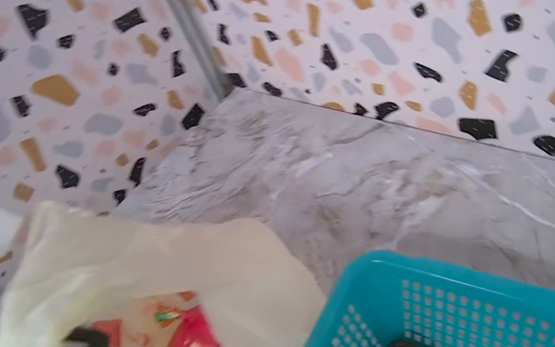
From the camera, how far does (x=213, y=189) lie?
682 mm

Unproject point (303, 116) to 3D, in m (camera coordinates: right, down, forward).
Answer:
(0.049, -0.086, 0.732)

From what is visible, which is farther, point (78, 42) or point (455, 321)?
point (78, 42)

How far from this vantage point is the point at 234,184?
0.673 meters

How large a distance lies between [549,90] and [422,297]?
29.8cm

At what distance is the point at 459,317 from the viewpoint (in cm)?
33.5

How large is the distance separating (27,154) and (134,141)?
16.7 centimetres

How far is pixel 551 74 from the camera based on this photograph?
455mm

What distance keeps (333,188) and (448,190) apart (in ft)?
0.527

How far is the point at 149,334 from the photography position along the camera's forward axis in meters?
0.409

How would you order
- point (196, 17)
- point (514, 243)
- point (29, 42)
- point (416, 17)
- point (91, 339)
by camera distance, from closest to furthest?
point (91, 339) < point (514, 243) < point (416, 17) < point (29, 42) < point (196, 17)

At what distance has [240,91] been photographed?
862 millimetres

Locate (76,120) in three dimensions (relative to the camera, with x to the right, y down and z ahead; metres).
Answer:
(-0.314, -0.072, 0.747)

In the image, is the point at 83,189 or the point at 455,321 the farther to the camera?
the point at 83,189

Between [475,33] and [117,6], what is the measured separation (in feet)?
1.837

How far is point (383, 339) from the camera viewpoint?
0.390 metres

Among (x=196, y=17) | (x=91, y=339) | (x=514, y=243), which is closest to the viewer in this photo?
(x=91, y=339)

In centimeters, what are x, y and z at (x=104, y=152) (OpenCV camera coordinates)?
(-28.8, -2.6, 78.4)

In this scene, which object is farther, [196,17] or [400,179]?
[196,17]

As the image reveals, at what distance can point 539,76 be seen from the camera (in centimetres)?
46.7

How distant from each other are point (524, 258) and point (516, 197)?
84 millimetres

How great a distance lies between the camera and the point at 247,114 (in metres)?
0.797

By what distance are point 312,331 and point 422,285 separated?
10.4 centimetres
